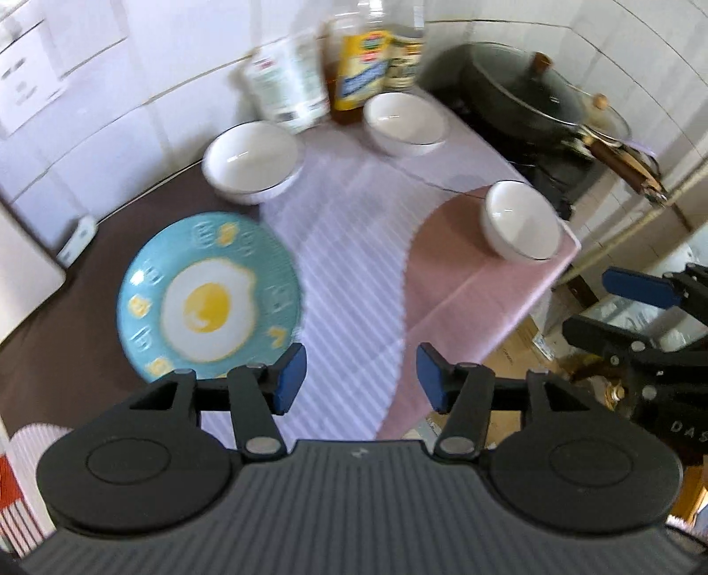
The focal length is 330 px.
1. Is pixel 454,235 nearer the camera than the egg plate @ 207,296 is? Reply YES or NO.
NO
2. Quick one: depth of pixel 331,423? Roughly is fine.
30 cm
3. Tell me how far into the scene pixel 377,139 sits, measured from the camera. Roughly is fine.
41 cm
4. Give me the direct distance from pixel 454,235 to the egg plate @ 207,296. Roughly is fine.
30 cm
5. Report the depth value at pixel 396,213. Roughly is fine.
41 cm
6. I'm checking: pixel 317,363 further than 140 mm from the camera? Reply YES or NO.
YES
